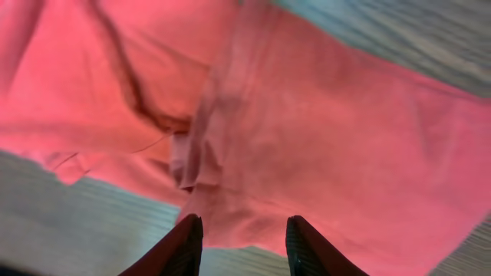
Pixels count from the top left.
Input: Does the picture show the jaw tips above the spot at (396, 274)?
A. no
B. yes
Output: B
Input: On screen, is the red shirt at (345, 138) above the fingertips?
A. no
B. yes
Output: B
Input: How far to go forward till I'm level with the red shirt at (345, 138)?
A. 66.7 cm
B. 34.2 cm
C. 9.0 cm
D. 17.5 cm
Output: C
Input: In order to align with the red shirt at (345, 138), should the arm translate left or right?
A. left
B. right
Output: B
